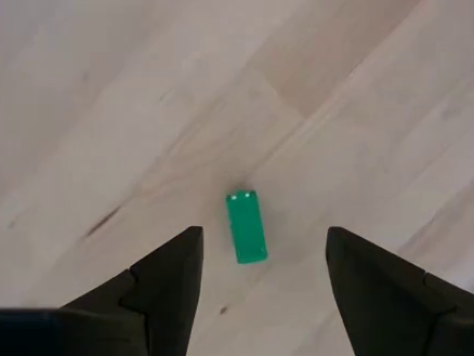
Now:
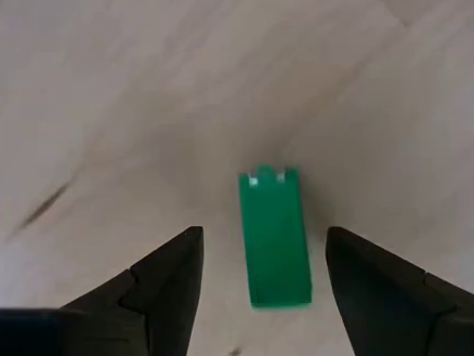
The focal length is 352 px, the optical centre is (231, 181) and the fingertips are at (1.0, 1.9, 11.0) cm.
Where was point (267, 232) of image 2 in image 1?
[242, 223]
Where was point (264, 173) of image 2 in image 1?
[239, 193]
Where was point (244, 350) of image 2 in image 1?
[230, 307]
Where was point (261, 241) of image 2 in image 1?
[240, 227]
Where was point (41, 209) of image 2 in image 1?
[99, 224]
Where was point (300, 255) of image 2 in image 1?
[261, 234]
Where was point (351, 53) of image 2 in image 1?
[279, 133]
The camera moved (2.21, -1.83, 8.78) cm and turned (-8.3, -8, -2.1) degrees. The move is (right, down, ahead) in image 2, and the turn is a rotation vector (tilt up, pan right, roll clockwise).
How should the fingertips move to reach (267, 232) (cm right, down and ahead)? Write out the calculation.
Same point in image 1: (242, 223)
Lens distortion: small
Corrected for the turn = (242, 223) rotated by (8.3, 8, 2.1) degrees = (291, 173)
Shift in y = 173 - 232 = -59 px
Pixels from centre = 173 - 181 = -8 px
Depth = (focal length * move down - pixels from centre * move ahead) / shift = (352 * (-1.83) - (-8) * 8.78) / (-59) = (-644.16 - (-70.24)) / (-59) = -573.92 / (-59) = 9.7 cm
Right of the camera = (x - centre x) * depth / focal length = (267 - 231) * 9.7 / 352 = 1.0 cm
Down from the camera = (y - centre y) * depth / focal length = (232 - 181) * 9.7 / 352 = 1.4 cm
Offset = (right, down, depth) - fingertips = (1.0, 1.4, 9.7) - (1.0, 1.9, 11.0) = (0.0, -0.5, -1.3) cm
Between the fingers? yes
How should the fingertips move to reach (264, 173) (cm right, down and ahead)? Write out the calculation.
Same point in image 1: (239, 193)
Lens distortion: small
Corrected for the turn = (239, 193) rotated by (8.3, 8, 2.1) degrees = (289, 143)
Shift in y = 143 - 173 = -30 px
Pixels from centre = 143 - 181 = -38 px
Depth = (focal length * move down - pixels from centre * move ahead) / shift = (352 * (-1.83) - (-38) * 8.78) / (-30) = (-644.16 - (-333.64)) / (-30) = -310.52 / (-30) = 10.4 cm
Right of the camera = (x - centre x) * depth / focal length = (264 - 231) * 10.4 / 352 = 1.0 cm
Down from the camera = (y - centre y) * depth / focal length = (173 - 181) * 10.4 / 352 = -0.2 cm
Offset = (right, down, depth) - fingertips = (1.0, -0.2, 10.4) - (1.0, 1.9, 11.0) = (0.0, -2.1, -0.6) cm
Between the fingers? no
